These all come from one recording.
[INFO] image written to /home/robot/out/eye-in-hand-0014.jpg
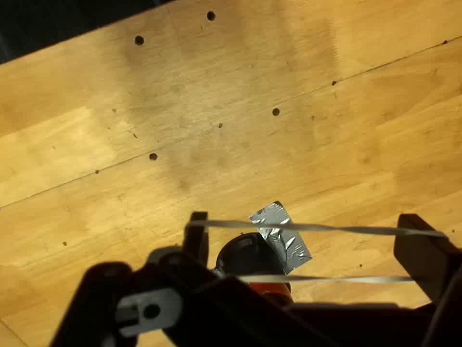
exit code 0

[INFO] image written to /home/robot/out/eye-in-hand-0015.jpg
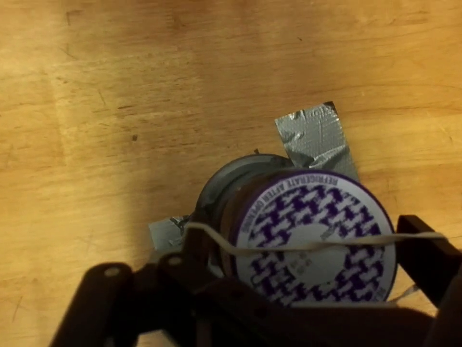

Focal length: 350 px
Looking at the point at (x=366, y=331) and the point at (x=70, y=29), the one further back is the point at (x=70, y=29).
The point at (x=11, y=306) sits 26cm from the camera.
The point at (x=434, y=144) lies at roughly 28cm from the camera.
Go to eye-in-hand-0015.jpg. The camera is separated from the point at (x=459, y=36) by 29cm.
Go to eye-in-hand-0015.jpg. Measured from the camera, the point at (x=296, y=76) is 28cm away.
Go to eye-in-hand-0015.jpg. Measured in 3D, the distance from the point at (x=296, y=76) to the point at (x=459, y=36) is 14cm.
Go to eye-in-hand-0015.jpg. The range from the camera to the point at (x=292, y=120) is 27cm.
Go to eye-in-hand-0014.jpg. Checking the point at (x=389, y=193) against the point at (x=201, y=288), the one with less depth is the point at (x=201, y=288).
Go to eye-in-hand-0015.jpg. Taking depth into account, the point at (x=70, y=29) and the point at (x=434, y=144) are 30cm apart.
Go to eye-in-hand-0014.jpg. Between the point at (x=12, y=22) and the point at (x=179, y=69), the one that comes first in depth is the point at (x=179, y=69).
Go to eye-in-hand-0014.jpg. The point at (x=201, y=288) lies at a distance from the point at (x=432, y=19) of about 45cm.
